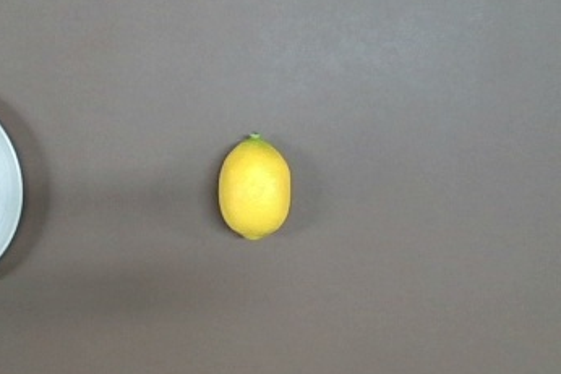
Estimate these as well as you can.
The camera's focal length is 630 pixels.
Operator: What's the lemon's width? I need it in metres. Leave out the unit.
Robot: 0.060
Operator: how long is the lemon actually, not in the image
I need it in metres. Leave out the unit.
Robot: 0.090
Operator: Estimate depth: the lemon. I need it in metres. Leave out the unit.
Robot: 0.528
